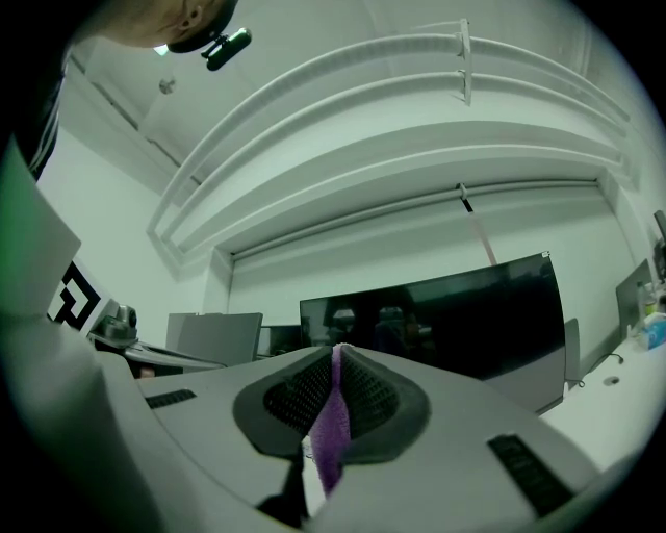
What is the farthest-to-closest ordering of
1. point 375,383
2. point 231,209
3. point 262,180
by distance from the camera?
point 231,209, point 262,180, point 375,383

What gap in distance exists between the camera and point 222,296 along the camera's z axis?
113.4 centimetres

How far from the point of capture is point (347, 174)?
0.824m

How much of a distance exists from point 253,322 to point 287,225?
2.492ft

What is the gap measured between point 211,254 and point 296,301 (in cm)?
90.4

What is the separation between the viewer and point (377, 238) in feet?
2.814

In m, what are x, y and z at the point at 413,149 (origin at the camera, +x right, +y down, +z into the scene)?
(0.445, -0.677, 0.727)

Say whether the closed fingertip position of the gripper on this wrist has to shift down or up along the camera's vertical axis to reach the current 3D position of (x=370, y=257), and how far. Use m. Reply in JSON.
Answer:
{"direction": "up", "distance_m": 0.105}

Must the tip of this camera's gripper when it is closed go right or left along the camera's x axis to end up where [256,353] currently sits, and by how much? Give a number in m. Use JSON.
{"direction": "left", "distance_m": 0.212}

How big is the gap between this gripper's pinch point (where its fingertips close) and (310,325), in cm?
29.3

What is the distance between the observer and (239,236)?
1090mm

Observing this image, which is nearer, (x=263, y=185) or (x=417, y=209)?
(x=417, y=209)

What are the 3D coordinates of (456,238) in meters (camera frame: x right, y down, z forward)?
(0.618, -0.146, 0.689)

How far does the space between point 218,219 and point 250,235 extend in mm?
411

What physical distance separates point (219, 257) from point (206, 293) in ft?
1.078

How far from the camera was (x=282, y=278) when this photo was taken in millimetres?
1011

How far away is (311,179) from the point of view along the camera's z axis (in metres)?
0.919

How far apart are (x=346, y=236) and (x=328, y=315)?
0.652 m

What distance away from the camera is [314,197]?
848 millimetres

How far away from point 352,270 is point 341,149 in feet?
2.242

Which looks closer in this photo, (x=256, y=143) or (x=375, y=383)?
(x=375, y=383)

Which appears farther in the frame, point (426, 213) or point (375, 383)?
point (426, 213)

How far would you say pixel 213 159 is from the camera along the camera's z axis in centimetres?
73.1

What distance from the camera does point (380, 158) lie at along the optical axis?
79.7 cm

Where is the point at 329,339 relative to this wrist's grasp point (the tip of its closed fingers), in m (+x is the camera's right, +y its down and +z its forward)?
(-0.008, 0.117, 0.243)

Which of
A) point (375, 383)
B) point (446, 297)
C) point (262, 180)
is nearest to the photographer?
point (375, 383)

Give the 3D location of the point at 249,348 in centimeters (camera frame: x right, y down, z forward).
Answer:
(-24.4, 22.8, 38.3)
